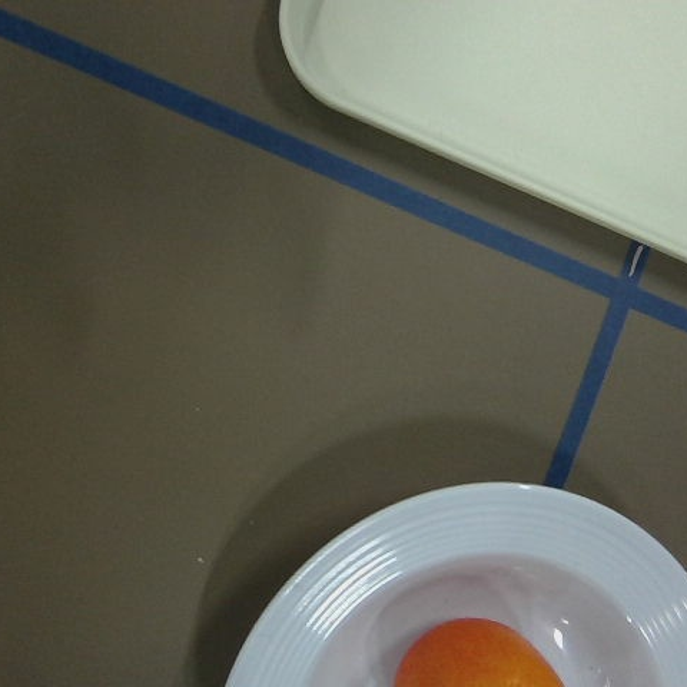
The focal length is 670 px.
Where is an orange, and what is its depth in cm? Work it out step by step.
Location: (468, 651)
Opposite edges: (407, 652), (538, 652)
Span in the image = 538 - 407 = 131 px
Physical span: about 5.2 cm
Depth = focal length * physical span / span in the image = 670 * 5.2 / 131 = 26.6 cm
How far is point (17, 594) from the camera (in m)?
0.27
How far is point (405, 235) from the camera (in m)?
0.29
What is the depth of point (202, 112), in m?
0.27
